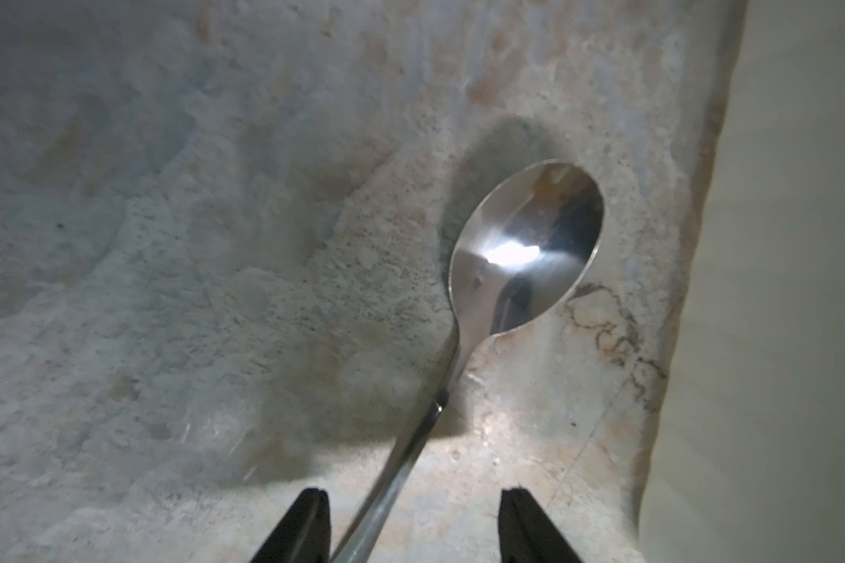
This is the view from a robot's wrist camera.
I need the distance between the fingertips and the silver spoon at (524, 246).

2.8 inches

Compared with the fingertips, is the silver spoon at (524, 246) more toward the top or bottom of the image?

top

